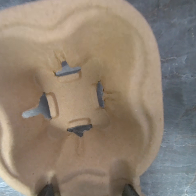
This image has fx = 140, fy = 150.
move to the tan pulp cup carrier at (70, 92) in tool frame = left: 1.3 centimetres / up: 5.3 centimetres / forward: 4.6 centimetres
